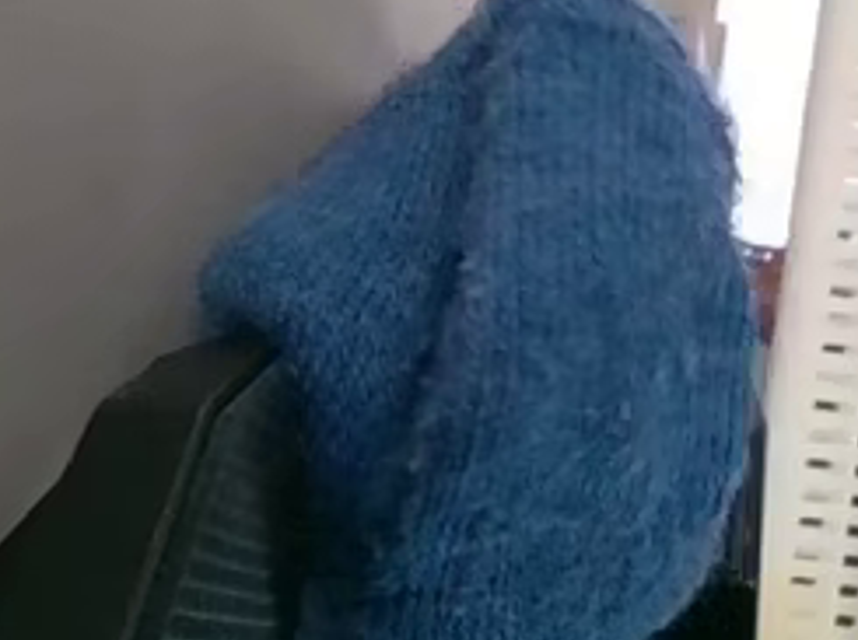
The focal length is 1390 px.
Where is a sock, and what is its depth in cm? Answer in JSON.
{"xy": [499, 414], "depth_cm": 9.8}
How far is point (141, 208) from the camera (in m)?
0.094
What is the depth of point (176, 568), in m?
0.071
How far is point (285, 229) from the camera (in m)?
0.101
